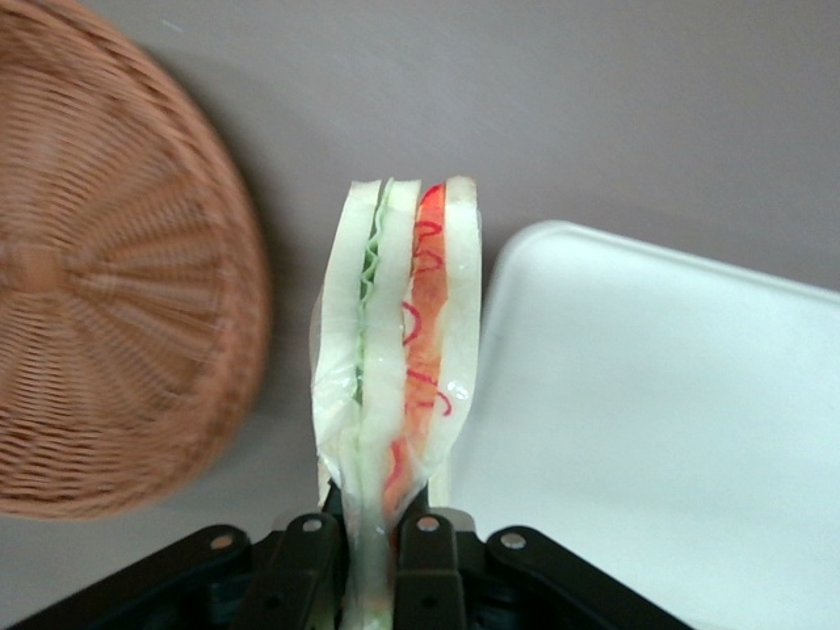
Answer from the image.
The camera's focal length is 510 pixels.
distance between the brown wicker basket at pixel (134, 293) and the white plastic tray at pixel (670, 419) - 13.5 inches
